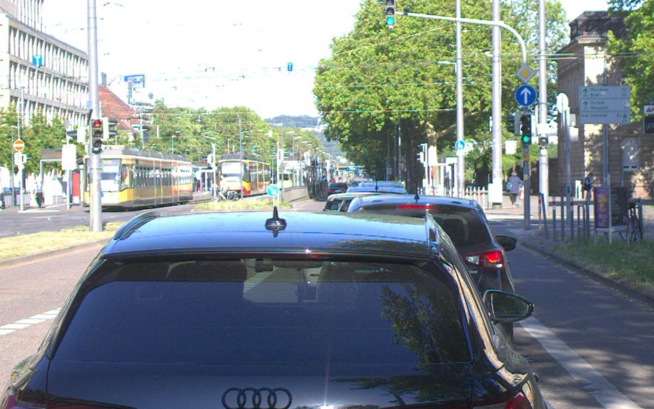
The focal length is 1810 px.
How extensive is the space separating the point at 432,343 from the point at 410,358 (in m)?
0.16

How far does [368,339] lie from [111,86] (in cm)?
4541

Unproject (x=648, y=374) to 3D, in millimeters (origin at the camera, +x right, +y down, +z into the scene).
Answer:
(2707, 1423, 15224)

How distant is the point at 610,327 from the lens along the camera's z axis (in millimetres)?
20205

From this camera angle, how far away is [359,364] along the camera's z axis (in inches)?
206

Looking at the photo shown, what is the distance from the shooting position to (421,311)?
5.47 metres

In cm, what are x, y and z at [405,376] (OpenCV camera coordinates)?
(23, 49, 520)

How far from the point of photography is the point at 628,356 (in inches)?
659

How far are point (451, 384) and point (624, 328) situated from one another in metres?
15.1

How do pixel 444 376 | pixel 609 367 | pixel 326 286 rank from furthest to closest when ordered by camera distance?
pixel 609 367
pixel 326 286
pixel 444 376

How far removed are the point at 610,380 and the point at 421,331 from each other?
31.7 feet

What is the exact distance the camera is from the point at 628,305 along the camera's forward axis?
23568 millimetres

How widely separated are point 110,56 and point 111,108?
4.70 feet

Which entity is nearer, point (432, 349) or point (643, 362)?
point (432, 349)

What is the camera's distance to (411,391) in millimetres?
5298

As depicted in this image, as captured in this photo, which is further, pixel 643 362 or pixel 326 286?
pixel 643 362

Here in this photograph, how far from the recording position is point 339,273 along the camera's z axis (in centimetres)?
560

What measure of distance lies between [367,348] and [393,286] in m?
0.42

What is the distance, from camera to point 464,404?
5236mm

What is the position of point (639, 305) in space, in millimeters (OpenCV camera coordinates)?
(4066, 1307, 23485)

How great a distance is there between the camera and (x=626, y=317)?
70.9 feet

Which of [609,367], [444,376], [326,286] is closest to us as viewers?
[444,376]
